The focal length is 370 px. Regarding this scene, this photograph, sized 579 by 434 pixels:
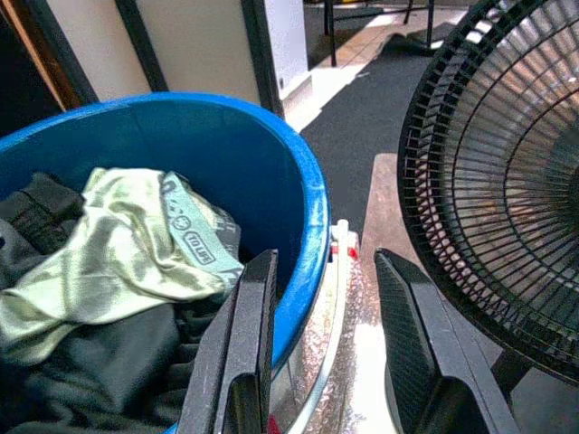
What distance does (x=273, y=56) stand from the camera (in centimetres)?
107.3

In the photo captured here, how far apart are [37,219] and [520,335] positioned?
1.392ft

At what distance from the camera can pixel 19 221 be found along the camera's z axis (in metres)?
0.302

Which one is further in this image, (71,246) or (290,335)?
(71,246)

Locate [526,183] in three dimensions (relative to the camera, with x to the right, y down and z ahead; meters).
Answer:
(0.184, -0.024, 0.287)

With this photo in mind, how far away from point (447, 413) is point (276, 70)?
1.134m

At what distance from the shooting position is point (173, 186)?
33.1cm

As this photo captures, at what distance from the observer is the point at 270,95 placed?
111.6cm

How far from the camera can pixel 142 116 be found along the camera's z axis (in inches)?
13.53

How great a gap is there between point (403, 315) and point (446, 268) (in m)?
0.283

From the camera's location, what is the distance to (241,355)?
7.1cm

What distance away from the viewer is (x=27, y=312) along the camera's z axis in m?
0.238

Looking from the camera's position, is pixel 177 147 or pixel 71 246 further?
pixel 177 147

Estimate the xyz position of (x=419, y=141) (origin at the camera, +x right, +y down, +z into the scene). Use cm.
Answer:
(11.3, -6.5, 32.4)

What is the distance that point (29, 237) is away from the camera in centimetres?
29.7

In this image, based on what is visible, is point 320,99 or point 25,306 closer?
point 25,306

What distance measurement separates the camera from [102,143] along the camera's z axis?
0.352 metres

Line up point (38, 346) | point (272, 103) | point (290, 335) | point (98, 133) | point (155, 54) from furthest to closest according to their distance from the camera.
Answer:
point (272, 103) > point (155, 54) > point (98, 133) > point (38, 346) > point (290, 335)

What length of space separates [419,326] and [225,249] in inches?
9.82

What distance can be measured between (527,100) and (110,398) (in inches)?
13.17

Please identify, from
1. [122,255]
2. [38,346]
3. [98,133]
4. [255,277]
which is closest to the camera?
[255,277]

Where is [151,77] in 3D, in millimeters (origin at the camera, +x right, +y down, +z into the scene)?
(-365, -363, 967)
